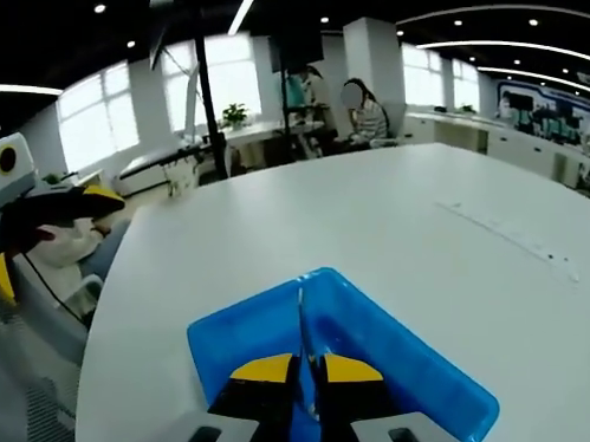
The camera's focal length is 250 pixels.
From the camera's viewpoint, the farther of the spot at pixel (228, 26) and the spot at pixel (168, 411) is the spot at pixel (228, 26).
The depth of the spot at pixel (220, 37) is 10.6 feet.
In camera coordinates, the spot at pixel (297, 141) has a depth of 7.3 feet.
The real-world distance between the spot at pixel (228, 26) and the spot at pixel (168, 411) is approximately 15.4 feet.
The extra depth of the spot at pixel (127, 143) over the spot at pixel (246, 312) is 10.4 feet.
